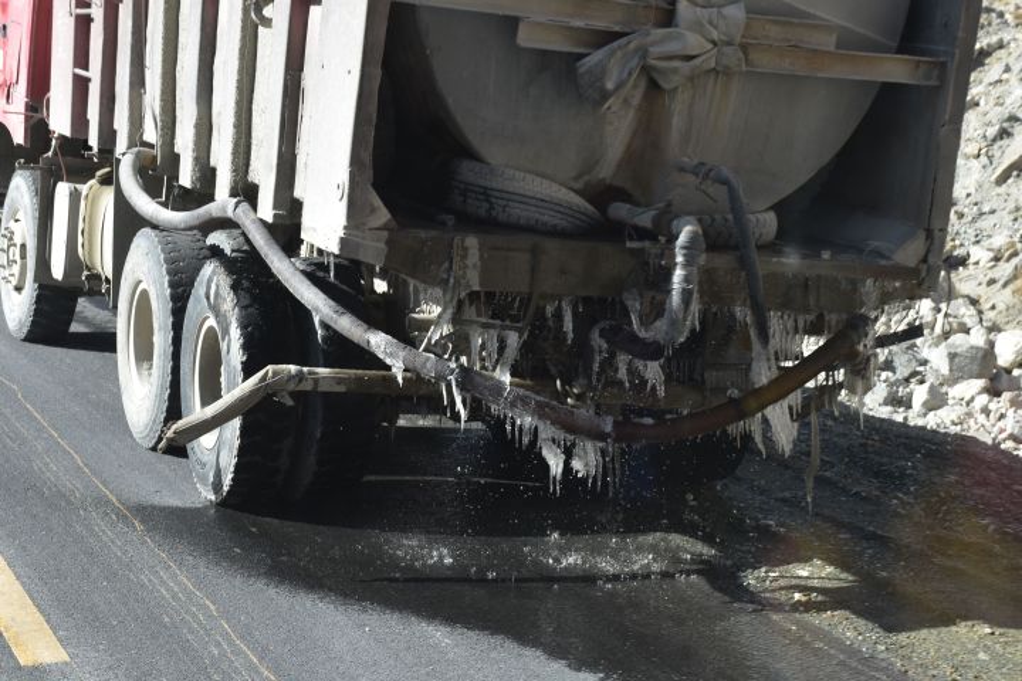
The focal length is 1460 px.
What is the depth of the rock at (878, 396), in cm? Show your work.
Edge pixels: (865, 396), (895, 396)
Actual size ≈ 18.4 cm
Size in the image = 895 - 865 = 30 px
Distance from the camera = focal length × actual size / size in the image = 1460 × 18.4 / 30 = 895.5 cm
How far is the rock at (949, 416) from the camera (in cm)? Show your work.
Edge pixels: (926, 418), (972, 414)
Actual size ≈ 27.3 cm
Size in the image = √((972 - 926)² + (418 - 414)²) = 46 px
Distance from the camera = focal length × actual size / size in the image = 1460 × 27.3 / 46 = 866.5 cm
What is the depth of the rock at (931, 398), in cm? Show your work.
Edge pixels: (911, 398), (947, 398)
Actual size ≈ 21.3 cm
Size in the image = 947 - 911 = 36 px
Distance from the camera = focal length × actual size / size in the image = 1460 × 21.3 / 36 = 863.8 cm
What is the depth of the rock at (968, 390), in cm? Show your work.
Edge pixels: (947, 395), (989, 386)
Actual size ≈ 25.7 cm
Size in the image = √((989 - 947)² + (395 - 386)²) = 43 px
Distance from the camera = focal length × actual size / size in the image = 1460 × 25.7 / 43 = 872.6 cm
